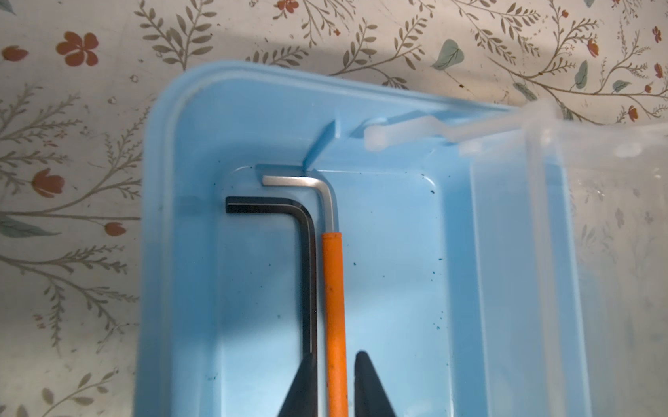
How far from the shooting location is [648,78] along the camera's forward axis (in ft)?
0.91

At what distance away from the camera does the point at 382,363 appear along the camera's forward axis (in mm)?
152

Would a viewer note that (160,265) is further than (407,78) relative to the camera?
No

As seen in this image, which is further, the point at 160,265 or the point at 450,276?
the point at 450,276

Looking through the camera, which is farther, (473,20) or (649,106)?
(649,106)

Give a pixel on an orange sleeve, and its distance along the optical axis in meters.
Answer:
(334,307), 0.137 meters

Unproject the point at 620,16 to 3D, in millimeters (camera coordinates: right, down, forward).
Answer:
(289, -181, 273)

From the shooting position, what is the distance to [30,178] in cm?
11.5

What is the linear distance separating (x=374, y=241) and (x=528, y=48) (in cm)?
21.0

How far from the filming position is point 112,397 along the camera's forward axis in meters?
0.12

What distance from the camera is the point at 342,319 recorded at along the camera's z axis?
0.451 ft

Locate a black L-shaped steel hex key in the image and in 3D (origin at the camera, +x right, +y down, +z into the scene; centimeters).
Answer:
[308, 274], at (-1.4, 3.4, 14.2)

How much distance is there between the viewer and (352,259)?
0.15 m

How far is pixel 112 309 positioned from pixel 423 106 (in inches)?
6.06

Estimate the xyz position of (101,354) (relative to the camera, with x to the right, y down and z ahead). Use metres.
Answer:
(-0.102, 0.061, 0.116)

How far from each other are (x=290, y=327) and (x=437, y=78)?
0.595ft

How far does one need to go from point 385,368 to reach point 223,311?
0.10 m

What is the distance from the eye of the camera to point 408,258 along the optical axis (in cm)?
16.5

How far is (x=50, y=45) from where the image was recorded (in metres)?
0.12
